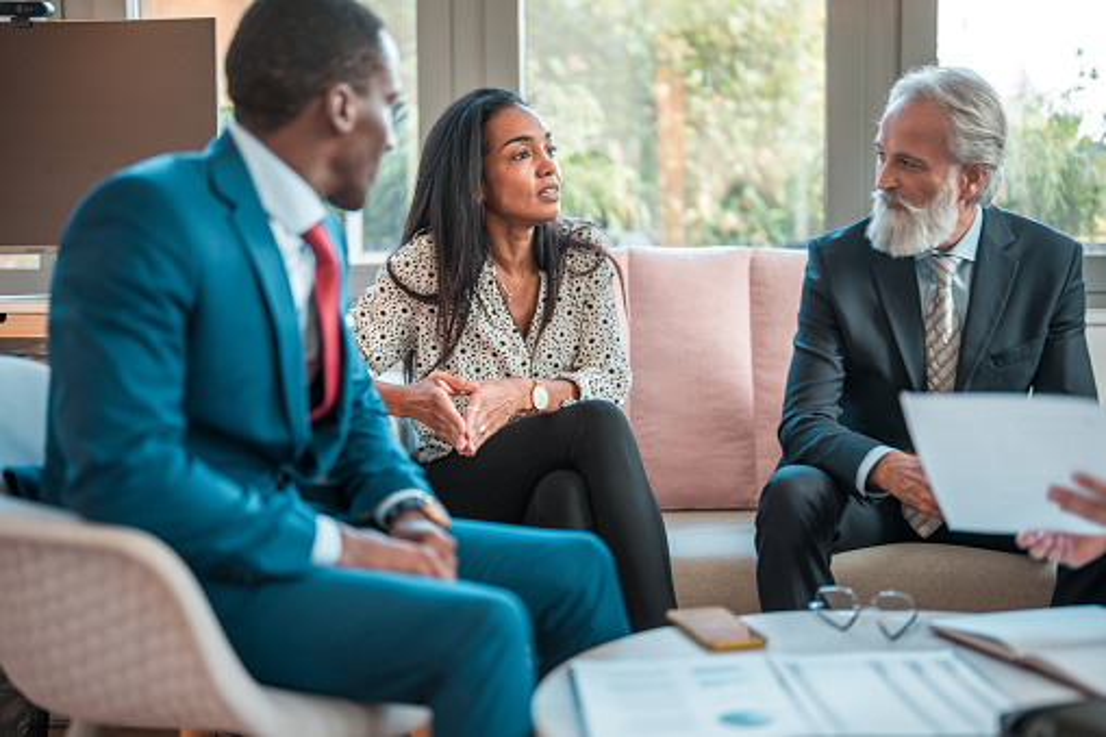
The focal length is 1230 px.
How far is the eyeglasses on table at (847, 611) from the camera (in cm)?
162.3
